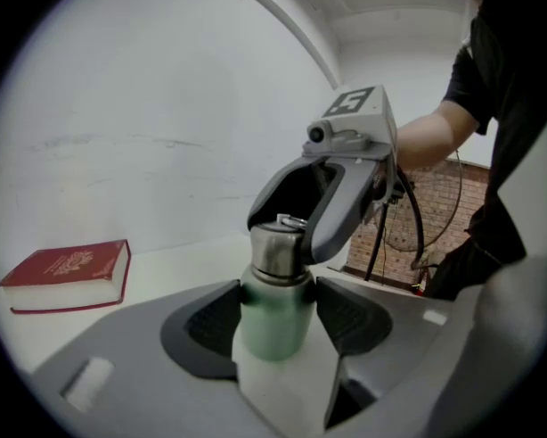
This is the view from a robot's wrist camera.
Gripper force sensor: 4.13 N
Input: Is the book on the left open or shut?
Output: The book is shut.
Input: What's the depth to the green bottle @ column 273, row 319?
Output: Approx. 7.9 centimetres.
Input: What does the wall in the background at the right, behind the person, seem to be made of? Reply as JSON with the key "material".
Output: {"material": "brick"}
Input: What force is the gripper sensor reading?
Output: The gripper force sensor reads 4.13 N.
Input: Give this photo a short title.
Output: Two Grippers Holding a Bottle
